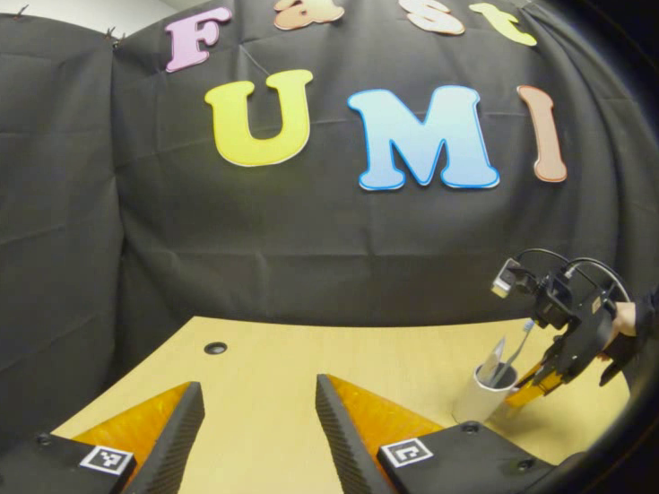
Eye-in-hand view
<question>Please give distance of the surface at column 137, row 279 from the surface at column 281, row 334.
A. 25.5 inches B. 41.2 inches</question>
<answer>A</answer>
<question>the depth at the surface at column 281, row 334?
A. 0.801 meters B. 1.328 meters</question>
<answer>A</answer>
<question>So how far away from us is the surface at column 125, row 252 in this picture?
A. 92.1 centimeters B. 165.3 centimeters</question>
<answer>A</answer>
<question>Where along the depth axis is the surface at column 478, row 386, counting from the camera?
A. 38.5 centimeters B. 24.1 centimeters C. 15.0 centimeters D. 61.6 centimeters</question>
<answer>A</answer>
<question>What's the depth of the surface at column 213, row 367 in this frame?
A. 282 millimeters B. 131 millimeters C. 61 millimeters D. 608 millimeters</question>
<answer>D</answer>
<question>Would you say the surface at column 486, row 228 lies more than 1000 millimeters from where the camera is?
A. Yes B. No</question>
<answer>B</answer>
